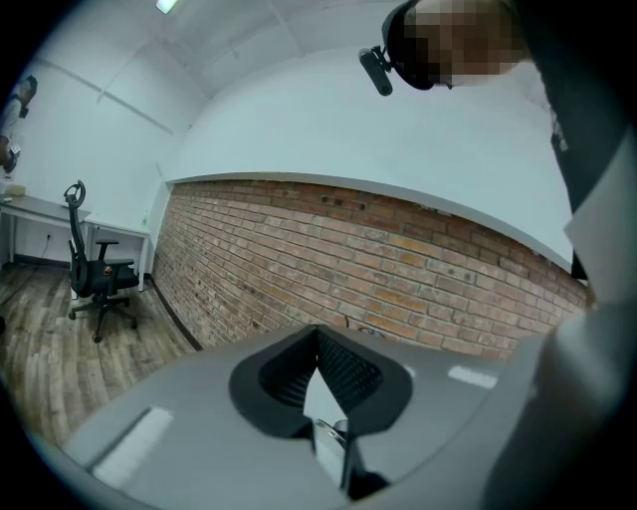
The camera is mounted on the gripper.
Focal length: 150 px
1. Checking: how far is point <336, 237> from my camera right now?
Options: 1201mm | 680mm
680mm
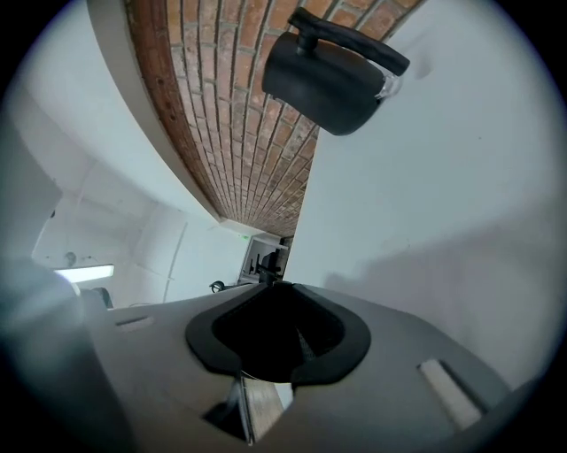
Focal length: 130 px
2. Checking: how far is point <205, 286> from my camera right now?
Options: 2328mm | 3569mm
2328mm
